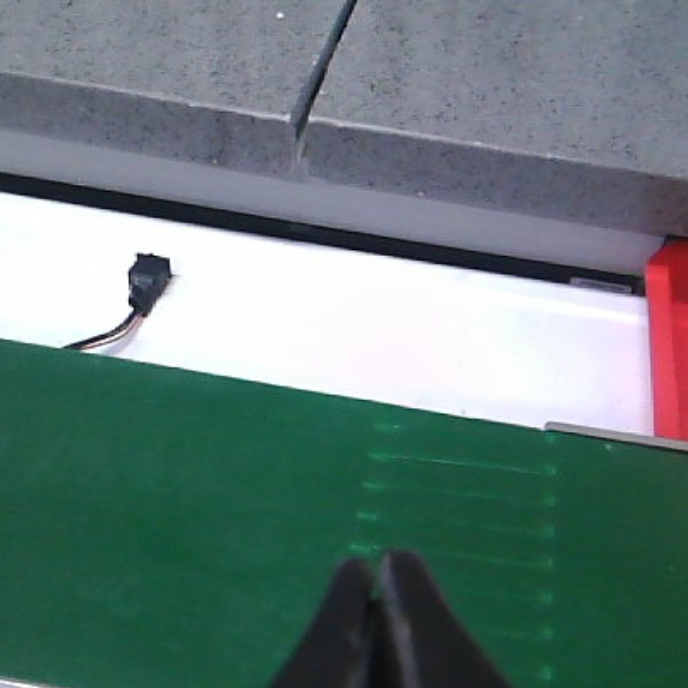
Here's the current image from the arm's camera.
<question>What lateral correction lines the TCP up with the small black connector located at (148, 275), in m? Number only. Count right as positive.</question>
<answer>-0.138</answer>
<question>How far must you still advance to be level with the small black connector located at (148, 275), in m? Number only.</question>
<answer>0.397</answer>
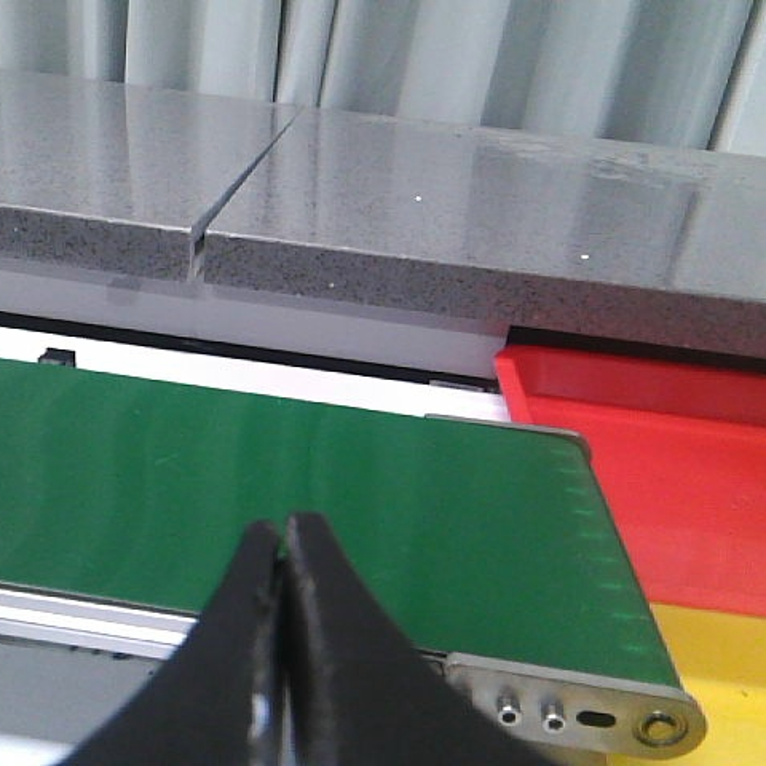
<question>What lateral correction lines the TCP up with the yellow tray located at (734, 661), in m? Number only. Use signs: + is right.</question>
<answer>+0.189</answer>
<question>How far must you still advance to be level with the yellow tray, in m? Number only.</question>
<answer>0.173</answer>
